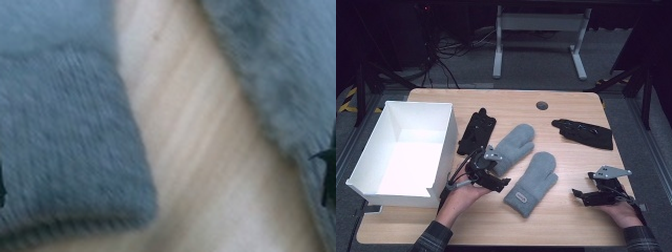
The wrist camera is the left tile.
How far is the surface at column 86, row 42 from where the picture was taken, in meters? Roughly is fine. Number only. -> 0.15
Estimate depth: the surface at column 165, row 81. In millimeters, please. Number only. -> 174
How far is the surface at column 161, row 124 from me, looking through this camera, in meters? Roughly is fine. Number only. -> 0.17
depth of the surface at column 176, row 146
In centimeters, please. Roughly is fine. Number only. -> 16
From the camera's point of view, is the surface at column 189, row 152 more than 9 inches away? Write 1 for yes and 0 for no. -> 0
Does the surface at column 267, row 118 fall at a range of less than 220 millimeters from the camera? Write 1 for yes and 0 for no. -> 1
